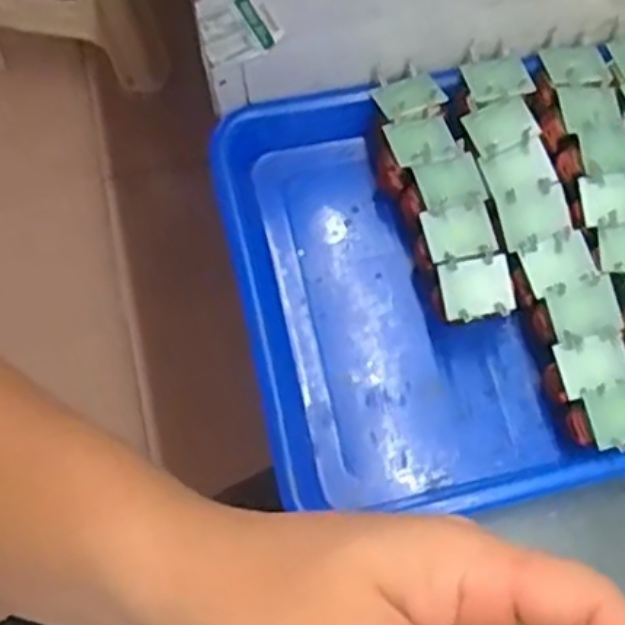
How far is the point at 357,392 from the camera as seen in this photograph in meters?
0.465

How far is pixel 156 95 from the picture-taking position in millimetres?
1423

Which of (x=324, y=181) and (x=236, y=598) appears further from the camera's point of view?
(x=324, y=181)

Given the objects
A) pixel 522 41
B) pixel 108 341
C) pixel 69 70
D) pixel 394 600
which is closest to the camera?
pixel 394 600

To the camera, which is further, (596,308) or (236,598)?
(596,308)

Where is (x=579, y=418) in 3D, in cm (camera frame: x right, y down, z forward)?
(13.5, 5.4, 43.3)

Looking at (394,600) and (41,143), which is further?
(41,143)

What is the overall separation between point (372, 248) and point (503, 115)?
0.334 feet

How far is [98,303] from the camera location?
1640 millimetres

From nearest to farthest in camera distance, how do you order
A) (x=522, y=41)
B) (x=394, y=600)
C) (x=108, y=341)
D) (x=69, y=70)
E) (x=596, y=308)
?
(x=394, y=600) → (x=596, y=308) → (x=522, y=41) → (x=69, y=70) → (x=108, y=341)

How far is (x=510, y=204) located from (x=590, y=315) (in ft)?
0.243

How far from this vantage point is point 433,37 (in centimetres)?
48.7

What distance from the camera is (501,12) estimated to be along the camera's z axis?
0.480m

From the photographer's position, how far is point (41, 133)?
150.1 cm

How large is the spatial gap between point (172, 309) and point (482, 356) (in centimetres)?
117.2

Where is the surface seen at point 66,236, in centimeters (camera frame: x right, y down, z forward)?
(-42.2, -12.8, 158.8)

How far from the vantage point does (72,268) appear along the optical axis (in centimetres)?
161.7

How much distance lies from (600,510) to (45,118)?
125.8 centimetres

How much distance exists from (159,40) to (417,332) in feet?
3.345

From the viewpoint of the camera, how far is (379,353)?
1.565 ft

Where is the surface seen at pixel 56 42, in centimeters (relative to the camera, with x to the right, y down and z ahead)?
(-38.1, -40.2, 140.1)

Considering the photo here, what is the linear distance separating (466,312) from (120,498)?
0.734 ft

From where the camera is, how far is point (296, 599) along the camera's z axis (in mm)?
234
